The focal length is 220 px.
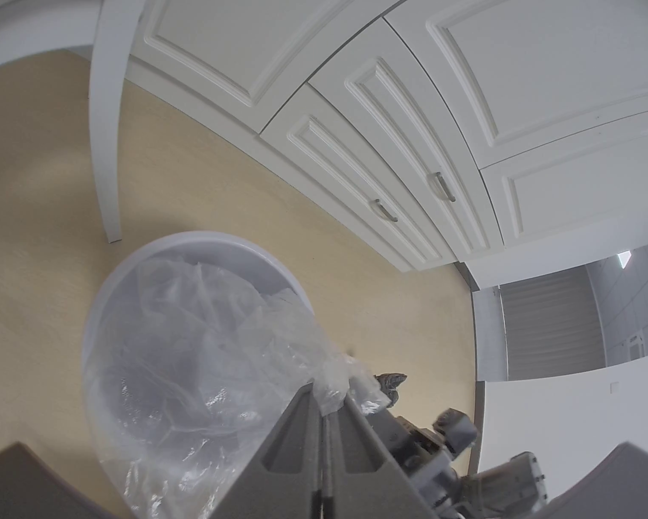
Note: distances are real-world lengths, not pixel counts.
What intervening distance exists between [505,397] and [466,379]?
485mm

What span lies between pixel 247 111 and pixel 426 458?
0.625 metres

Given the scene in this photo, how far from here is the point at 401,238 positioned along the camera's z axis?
2.469ft

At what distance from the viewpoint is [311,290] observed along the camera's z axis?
583 mm

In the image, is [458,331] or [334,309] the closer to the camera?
[334,309]

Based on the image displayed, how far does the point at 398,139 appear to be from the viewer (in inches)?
17.41

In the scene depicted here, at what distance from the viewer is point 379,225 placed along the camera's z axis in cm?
71.8

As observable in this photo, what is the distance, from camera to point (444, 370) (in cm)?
111.7

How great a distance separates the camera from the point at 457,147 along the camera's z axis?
42.1cm

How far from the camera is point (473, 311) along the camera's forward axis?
6.786 feet

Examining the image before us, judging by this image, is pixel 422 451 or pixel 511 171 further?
pixel 511 171

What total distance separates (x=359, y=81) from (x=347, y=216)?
41.0cm

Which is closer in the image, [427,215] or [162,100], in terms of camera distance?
[162,100]

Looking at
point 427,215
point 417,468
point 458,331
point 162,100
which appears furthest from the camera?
point 458,331

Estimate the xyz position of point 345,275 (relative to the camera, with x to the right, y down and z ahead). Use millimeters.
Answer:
(68, 51, 697)

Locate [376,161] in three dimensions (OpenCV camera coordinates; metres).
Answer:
(0.126, -0.238, 0.509)

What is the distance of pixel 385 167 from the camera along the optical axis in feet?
1.701

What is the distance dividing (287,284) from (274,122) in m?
0.403

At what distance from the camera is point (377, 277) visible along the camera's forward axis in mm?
829

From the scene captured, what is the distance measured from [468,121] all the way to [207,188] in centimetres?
57.7

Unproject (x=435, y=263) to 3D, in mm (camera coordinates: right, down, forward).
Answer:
(457, 13, 850)

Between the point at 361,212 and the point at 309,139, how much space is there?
0.277m

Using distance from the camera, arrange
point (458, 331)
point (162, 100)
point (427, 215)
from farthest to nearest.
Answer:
point (458, 331) > point (427, 215) > point (162, 100)
